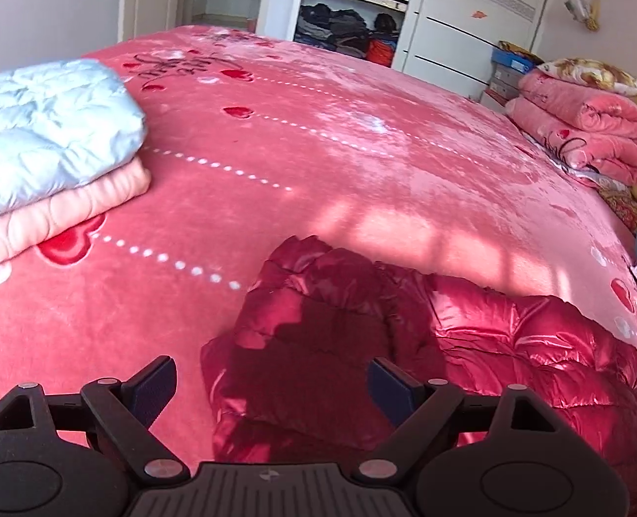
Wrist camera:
Q1. Distance of the pink blanket at (x=318, y=160) from the lens (centimeters)?
A1. About 44.5 centimeters.

Q2. Give me the depth of the point at (x=32, y=246). In centimeters, please.
A2. Somewhere near 23.0 centimeters.

Q3. How far away from the viewer does the point at (x=430, y=256) sit (centimeters)?
A3. It's 36.0 centimeters away.

Q4. distance from the point at (x=490, y=175) to the pink blanket at (x=318, y=160) (centimeters)?
A4. Somewhere around 35.0 centimeters.

Q5. Which one is farther, camera-wise: the point at (x=417, y=249) or the point at (x=490, y=175)?
A5. The point at (x=490, y=175) is deeper.

Q6. Is it the case that the point at (x=362, y=36) is closer to the camera than the point at (x=55, y=33)? Reply YES or NO.
A6. NO.

Q7. how far away is the point at (x=143, y=14) from the camera in this shot
In centimeters, please.
A7. The point at (x=143, y=14) sits about 189.3 centimeters away.

Q8. Distance between the point at (x=430, y=256) and the point at (x=55, y=33) please
In centimeters, please.
A8. I get 206.0 centimeters.

